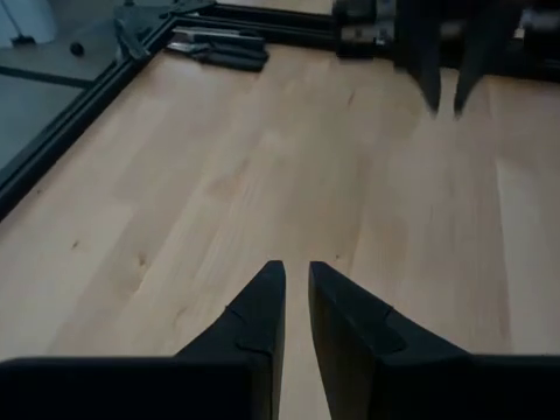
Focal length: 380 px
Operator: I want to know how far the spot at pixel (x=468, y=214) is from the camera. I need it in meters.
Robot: 0.38 meters
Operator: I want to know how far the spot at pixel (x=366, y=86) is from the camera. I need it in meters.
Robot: 0.51 meters
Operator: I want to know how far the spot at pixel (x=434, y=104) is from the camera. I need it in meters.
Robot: 0.27 meters
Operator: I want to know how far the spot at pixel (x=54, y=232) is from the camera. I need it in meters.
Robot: 0.35 meters
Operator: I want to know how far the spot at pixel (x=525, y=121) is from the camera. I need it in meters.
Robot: 0.47 meters
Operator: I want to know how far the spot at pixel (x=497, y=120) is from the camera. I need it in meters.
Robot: 0.47 meters
